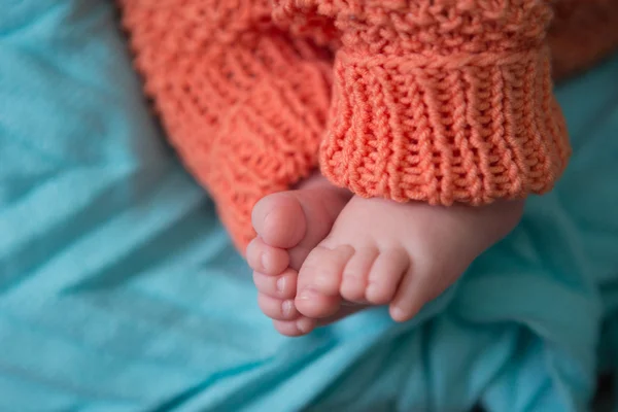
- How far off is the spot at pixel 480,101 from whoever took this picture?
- About 23.2 cm from the camera.
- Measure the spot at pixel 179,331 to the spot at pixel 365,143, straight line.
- Just about 10.6 cm.
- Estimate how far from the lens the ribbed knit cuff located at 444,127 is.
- Roughly 23.4 cm.
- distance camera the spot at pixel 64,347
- Maybe 29.1 cm.
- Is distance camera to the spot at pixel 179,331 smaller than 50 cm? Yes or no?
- Yes.
